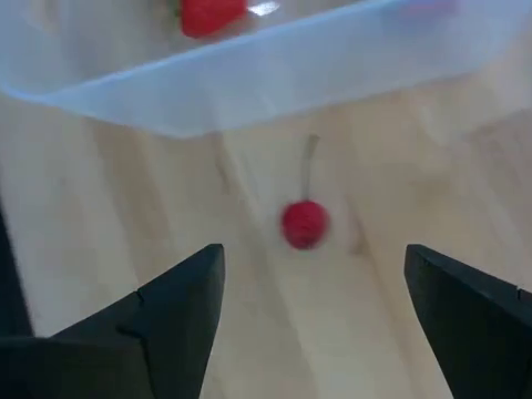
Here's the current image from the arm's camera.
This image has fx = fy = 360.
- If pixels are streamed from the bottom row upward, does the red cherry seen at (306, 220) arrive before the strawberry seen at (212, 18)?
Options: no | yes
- yes
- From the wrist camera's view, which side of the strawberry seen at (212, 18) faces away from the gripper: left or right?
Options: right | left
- left
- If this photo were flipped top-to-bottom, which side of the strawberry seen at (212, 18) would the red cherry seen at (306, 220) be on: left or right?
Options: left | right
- right
